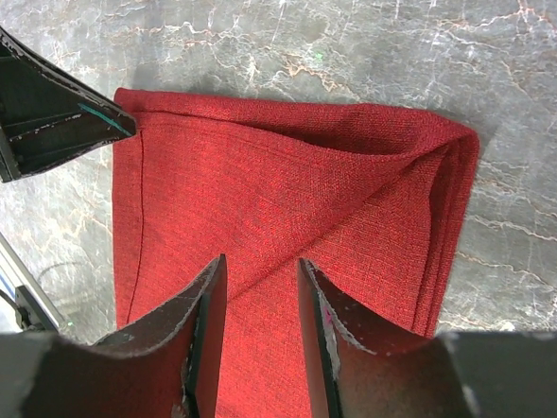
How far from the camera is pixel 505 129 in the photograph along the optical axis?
14.9 cm

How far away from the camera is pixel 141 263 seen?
303mm

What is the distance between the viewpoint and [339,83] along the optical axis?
186 mm

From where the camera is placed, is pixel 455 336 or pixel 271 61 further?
pixel 271 61

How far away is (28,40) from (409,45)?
1.309 ft

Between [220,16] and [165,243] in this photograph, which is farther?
[165,243]

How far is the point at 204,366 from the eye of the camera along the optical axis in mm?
91

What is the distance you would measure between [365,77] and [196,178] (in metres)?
0.13

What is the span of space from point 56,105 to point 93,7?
14.1 cm

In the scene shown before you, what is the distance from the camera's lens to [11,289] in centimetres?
55.4

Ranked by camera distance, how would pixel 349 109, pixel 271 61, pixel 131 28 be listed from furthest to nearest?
1. pixel 131 28
2. pixel 271 61
3. pixel 349 109

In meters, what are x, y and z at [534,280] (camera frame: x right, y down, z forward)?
(0.104, 0.029, 0.151)

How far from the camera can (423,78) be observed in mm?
163

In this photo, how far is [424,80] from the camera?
163mm

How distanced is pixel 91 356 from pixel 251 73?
201 mm

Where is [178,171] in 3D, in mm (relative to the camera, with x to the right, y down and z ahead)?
(-71, -26, 258)

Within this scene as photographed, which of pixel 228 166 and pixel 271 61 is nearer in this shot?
pixel 271 61

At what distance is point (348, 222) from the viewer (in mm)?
194

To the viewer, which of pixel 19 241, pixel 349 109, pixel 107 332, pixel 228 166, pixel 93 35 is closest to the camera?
pixel 349 109

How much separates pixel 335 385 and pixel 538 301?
124 millimetres

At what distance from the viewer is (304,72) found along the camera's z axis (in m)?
0.20

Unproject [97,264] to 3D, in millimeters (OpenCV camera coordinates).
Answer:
(-186, 57, 372)
